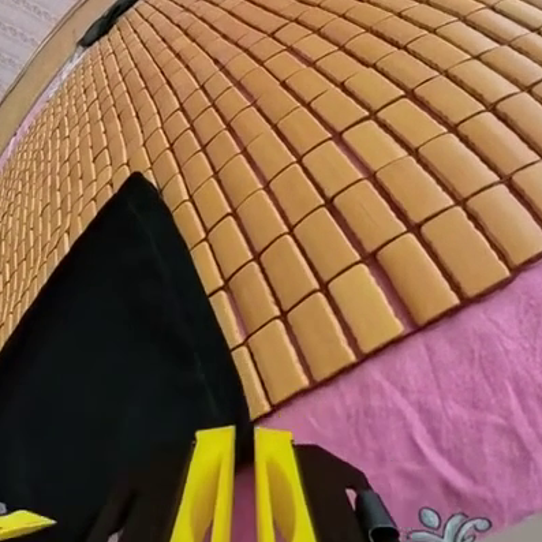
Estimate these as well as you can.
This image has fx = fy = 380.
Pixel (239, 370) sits 0.187 m from the camera.
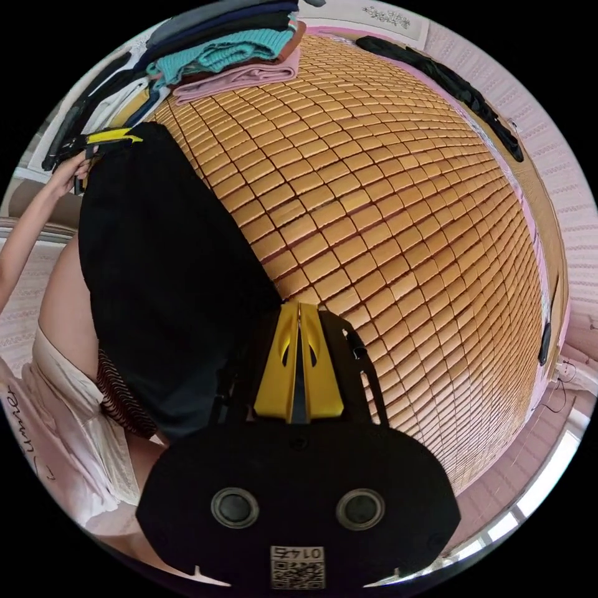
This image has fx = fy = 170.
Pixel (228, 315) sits 0.193 m from the camera.
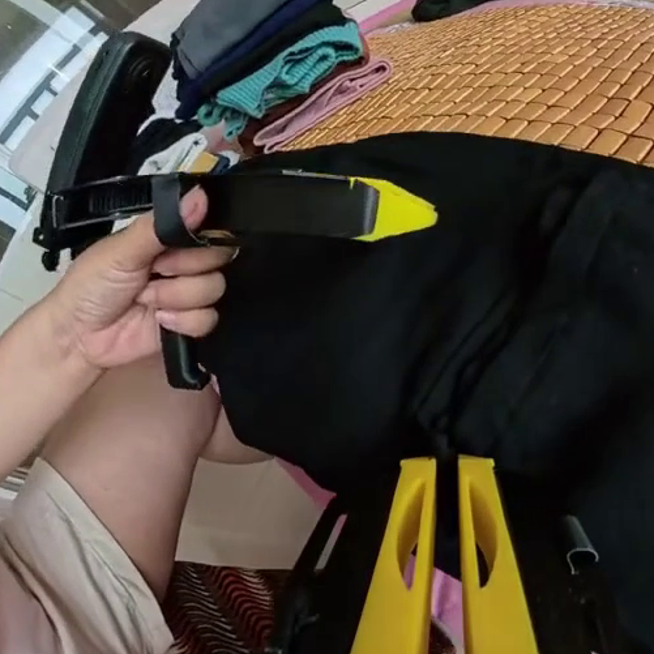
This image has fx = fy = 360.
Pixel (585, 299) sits 0.146 m from the camera.
